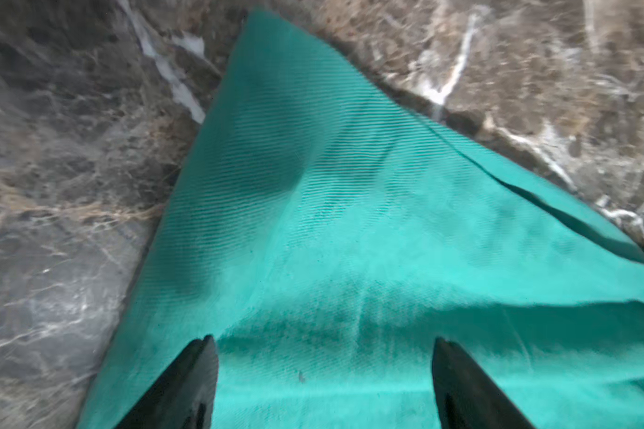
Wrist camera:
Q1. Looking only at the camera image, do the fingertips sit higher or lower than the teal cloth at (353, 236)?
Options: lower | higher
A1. lower

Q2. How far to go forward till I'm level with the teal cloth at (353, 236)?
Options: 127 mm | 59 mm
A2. 59 mm

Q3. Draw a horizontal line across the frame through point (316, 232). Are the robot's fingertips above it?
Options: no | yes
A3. no

